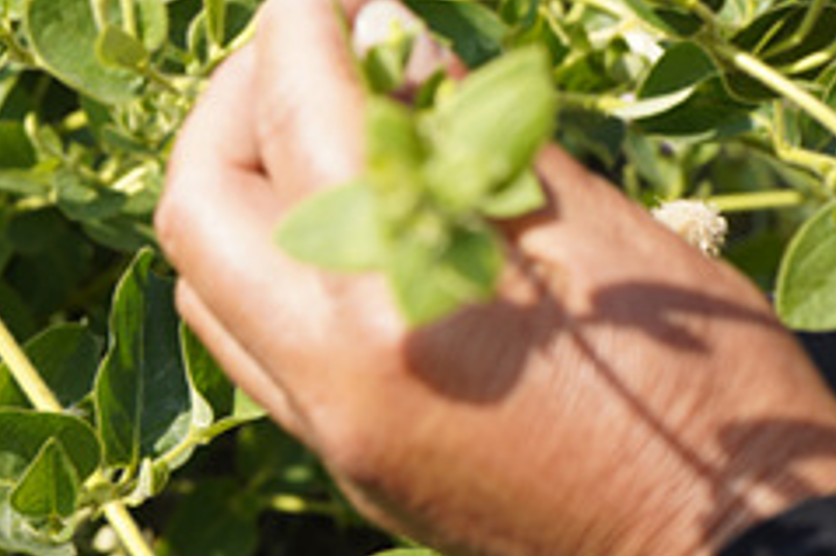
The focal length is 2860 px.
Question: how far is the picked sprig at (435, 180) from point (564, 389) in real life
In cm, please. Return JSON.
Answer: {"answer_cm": 8.4}

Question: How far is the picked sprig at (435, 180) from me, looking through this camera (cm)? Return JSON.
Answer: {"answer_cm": 54.5}

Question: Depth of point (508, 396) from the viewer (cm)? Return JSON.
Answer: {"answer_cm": 60.3}

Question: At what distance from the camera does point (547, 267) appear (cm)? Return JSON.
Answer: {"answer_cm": 61.2}

